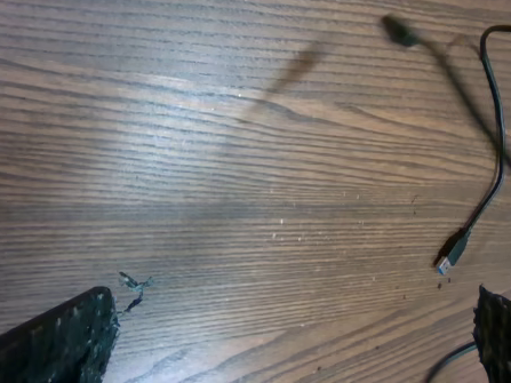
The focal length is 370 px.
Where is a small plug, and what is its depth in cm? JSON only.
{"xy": [455, 245], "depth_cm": 33.5}
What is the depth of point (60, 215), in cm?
19.4
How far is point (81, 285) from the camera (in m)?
0.20
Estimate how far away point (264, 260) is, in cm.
25.1
